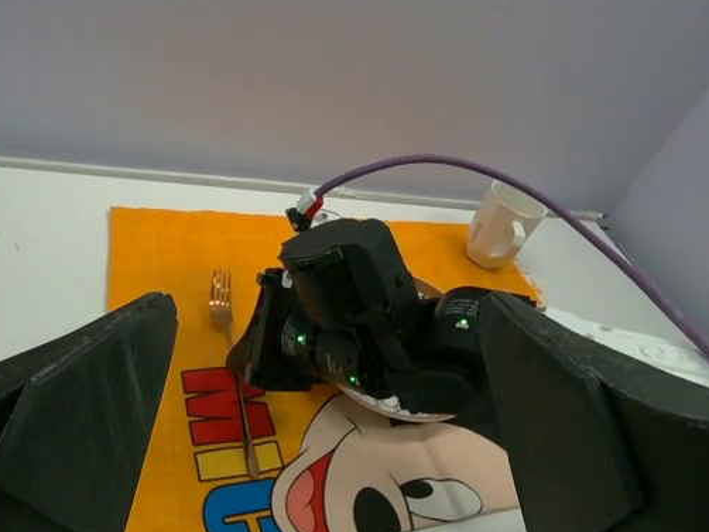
Input: How far to the side of the end effector does the cloth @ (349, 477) lie? Roughly is fine.
Output: Right: 7 millimetres.
Input: what depth is the cloth at
Roughly is fine.
Output: 486 millimetres.
